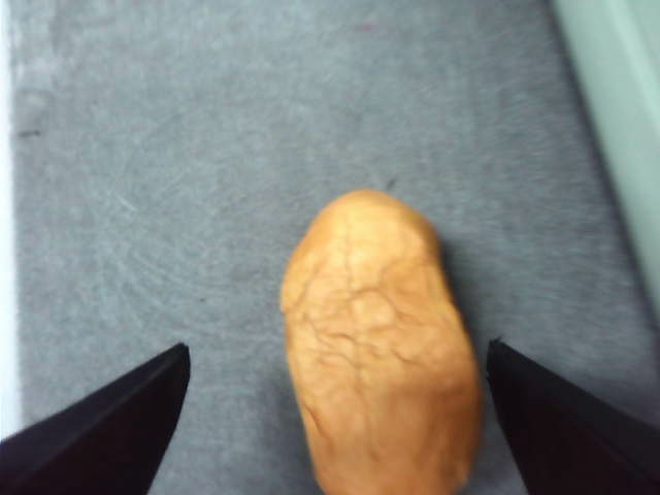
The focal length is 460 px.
State the gripper-frame displacement from the fingertips to the potato.
0.01 m right, 0.00 m up, 0.01 m back

